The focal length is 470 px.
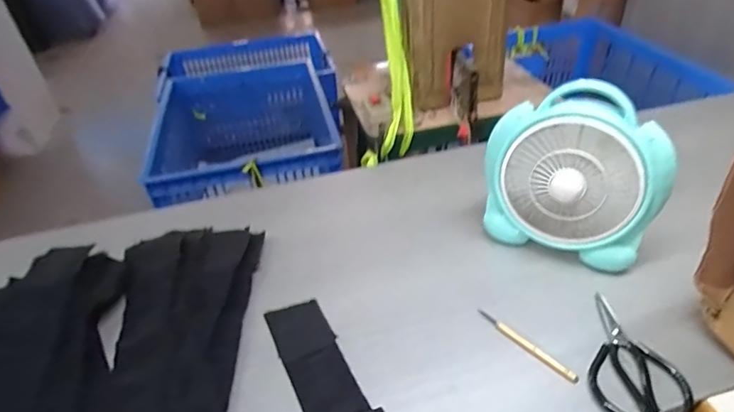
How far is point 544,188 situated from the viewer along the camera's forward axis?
2.130ft

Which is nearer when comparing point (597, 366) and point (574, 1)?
point (597, 366)

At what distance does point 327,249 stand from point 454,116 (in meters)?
0.474

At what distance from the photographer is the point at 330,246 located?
2.385ft

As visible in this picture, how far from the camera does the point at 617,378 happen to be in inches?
21.06

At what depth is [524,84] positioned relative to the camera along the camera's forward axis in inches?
47.21

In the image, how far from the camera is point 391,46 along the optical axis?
3.226 feet

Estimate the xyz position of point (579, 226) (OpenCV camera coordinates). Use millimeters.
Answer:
(322, 31, 696)

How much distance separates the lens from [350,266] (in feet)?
2.285

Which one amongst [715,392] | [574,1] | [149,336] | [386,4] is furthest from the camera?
[574,1]

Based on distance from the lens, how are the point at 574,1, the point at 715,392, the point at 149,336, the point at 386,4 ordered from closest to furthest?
the point at 715,392 → the point at 149,336 → the point at 386,4 → the point at 574,1

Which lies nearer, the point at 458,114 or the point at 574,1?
the point at 458,114

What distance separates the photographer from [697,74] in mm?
1504

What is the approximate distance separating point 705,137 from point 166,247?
0.869 meters

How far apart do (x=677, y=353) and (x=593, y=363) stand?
0.355 feet

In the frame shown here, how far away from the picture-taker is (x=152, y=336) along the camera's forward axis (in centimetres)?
60.5

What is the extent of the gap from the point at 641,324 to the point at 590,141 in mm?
291

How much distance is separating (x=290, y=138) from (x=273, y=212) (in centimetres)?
144.0

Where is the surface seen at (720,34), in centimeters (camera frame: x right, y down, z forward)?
(143.5, -69.7, 186.0)

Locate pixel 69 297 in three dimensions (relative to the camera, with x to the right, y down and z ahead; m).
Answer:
(-0.411, 0.127, 0.658)

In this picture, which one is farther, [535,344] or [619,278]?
[619,278]

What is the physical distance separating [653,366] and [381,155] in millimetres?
634

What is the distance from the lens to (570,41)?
189.7 cm
